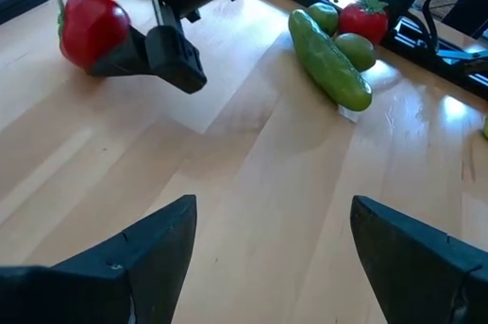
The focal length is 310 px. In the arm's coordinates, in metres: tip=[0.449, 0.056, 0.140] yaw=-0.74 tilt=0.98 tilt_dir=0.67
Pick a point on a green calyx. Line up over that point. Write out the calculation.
Green calyx: at (370, 3)
Where the gripper would land: (212, 294)
Gap right in the image ≈ 0.185 m
Gap up in the image ≈ 0.372 m
Image right, in the arm's axes = (cos(yaw), sin(yaw)) = (cos(-0.74), sin(-0.74)) = (0.738, -0.674)
Image up, in the arm's axes = (-sin(yaw), cos(yaw)) = (0.674, 0.738)
Move = gap right × image right + gap up × image up = 0.185 × (0.738, -0.674) + 0.372 × (0.674, 0.738) = (0.387, 0.150) m
New position = tip + move = (0.449, 0.056) + (0.387, 0.150) = (0.836, 0.206) m
Distance to move = √(0.387² + 0.150²) = 0.415 m
Lined up before the move (within 0.02 m)? 0.415 ≥ 0.02, so no
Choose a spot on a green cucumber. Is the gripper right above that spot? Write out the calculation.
Green cucumber: at (328, 66)
Where the gripper would land: (212, 294)
Gap right in the image ≈ 0.117 m
Gap up in the image ≈ 0.252 m
Image right, in the arm's axes = (cos(yaw), sin(yaw)) = (cos(-0.74), sin(-0.74)) = (0.738, -0.674)
Image up, in the arm's axes = (-sin(yaw), cos(yaw)) = (0.674, 0.738)
Move = gap right × image right + gap up × image up = 0.117 × (0.738, -0.674) + 0.252 × (0.674, 0.738) = (0.256, 0.107) m
New position = tip + move = (0.449, 0.056) + (0.256, 0.107) = (0.705, 0.163) m
Distance to move = √(0.256² + 0.107²) = 0.277 m
Lined up (within 0.02 m)? 0.277 ≥ 0.02, so no
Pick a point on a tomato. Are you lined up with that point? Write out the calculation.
Tomato: at (93, 18)
Where the gripper would land: (212, 294)
Gap right in the image ≈ -0.126 m
Gap up in the image ≈ 0.197 m
Image right, in the arm's axes = (cos(yaw), sin(yaw)) = (cos(-0.74), sin(-0.74)) = (0.738, -0.674)
Image up, in the arm's axes = (-sin(yaw), cos(yaw)) = (0.674, 0.738)
Move = gap right × image right + gap up × image up = -0.126 × (0.738, -0.674) + 0.197 × (0.674, 0.738) = (0.040, 0.230) m
New position = tip + move = (0.449, 0.056) + (0.040, 0.230) = (0.489, 0.286) m
Distance to move = √(0.040² + 0.230²) = 0.233 m
Lined up (within 0.02 m)? 0.233 ≥ 0.02, so no
